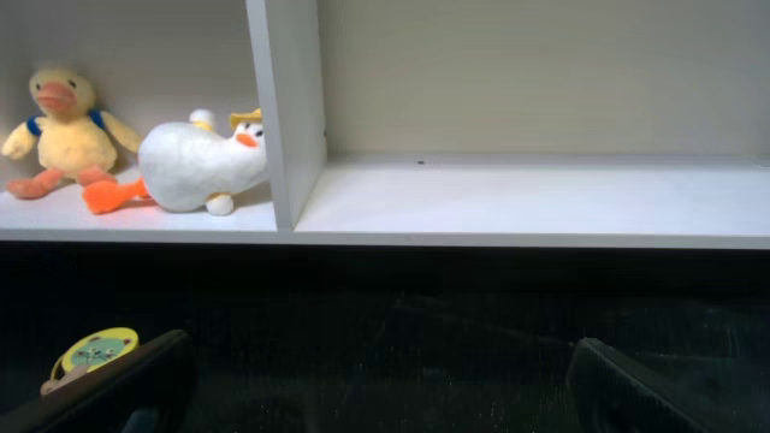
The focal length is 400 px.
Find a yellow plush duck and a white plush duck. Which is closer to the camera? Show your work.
Yellow plush duck: pixel (76, 149), depth ~ 39.1 cm
White plush duck: pixel (199, 166), depth ~ 32.8 cm
Comparison: 32.8 < 39.1
Answer: white plush duck
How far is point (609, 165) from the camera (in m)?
0.433
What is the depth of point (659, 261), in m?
0.390
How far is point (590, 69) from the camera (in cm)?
42.3
